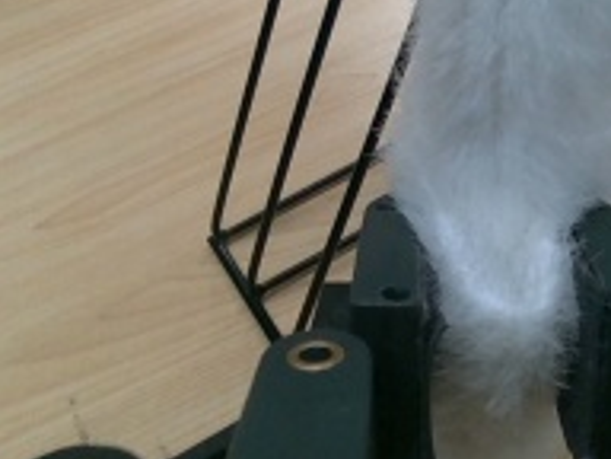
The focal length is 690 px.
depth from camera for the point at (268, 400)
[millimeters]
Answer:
65 millimeters
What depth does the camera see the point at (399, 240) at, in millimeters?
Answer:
88 millimeters
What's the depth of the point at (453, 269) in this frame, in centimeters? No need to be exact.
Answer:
9 centimeters
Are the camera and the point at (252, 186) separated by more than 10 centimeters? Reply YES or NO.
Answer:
YES
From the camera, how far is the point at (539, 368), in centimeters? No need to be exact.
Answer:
9 centimeters
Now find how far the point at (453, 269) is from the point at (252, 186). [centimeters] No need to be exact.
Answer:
21 centimeters
